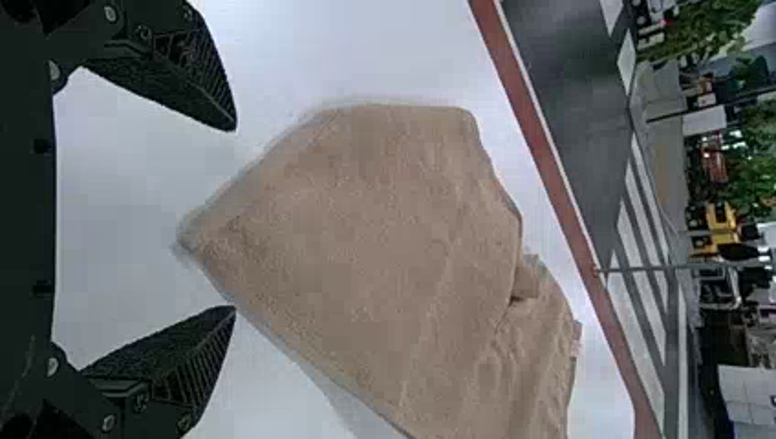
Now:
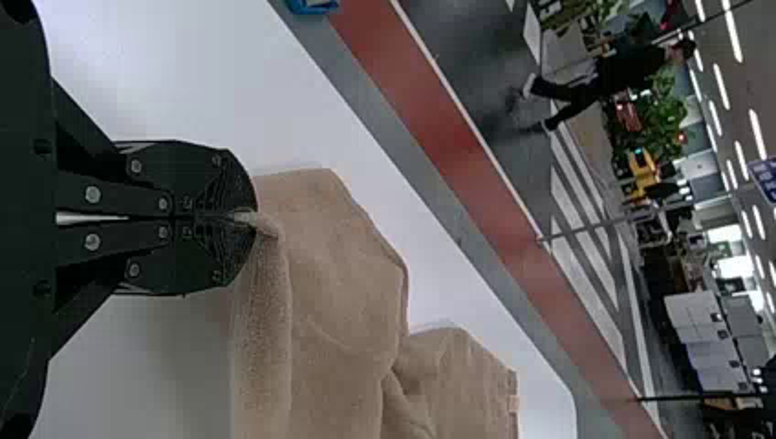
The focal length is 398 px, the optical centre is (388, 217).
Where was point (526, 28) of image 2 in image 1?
[621, 55]
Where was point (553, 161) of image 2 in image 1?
[624, 196]
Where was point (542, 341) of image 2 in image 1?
hidden
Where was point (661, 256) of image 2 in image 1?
[723, 322]
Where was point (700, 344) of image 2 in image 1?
[749, 426]
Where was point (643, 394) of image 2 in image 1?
out of view
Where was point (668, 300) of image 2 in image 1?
[723, 370]
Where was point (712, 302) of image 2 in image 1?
[773, 384]
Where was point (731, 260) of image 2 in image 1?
out of view
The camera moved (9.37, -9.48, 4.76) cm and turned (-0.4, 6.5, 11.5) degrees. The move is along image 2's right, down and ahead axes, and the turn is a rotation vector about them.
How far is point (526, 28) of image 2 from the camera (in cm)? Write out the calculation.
Match in image 1: (621, 55)
Lens distortion: small
With the camera's turn undone = (621, 55) rotated by (0.4, -6.5, -11.5) degrees = (530, 24)
Parallax in x = 530 - 526 = 4 px, too small to triangulate
Estimated depth ≈ 625.2 cm
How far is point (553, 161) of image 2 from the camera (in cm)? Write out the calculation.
Match in image 1: (624, 196)
Lens distortion: small
With the camera's turn undone = (624, 196) rotated by (0.4, -6.5, -11.5) degrees = (559, 155)
Parallax in x = 559 - 553 = 6 px, too small to triangulate
Estimated depth ≈ 492.5 cm
